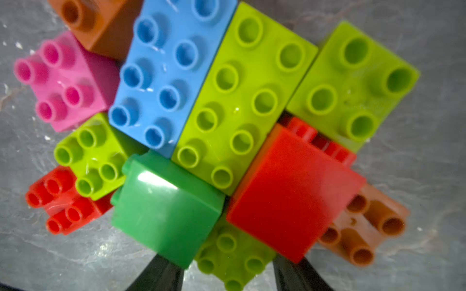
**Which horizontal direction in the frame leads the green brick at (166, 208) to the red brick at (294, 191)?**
right

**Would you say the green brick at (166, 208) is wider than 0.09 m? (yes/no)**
no

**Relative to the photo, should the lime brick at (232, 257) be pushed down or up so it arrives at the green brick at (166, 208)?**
up

